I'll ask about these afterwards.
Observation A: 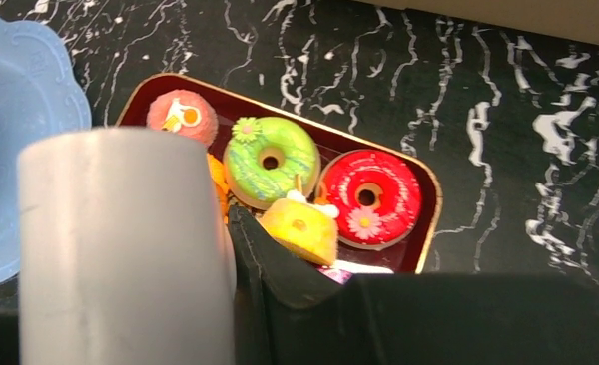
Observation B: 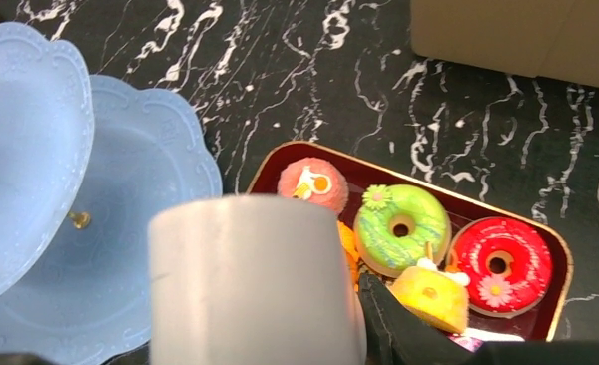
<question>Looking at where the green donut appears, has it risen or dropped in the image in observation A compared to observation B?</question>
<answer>risen</answer>
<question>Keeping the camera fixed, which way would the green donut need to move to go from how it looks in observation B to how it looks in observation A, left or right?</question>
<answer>left</answer>
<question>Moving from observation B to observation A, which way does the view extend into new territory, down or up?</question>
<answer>down</answer>
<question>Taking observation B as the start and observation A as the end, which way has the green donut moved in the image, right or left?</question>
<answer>left</answer>
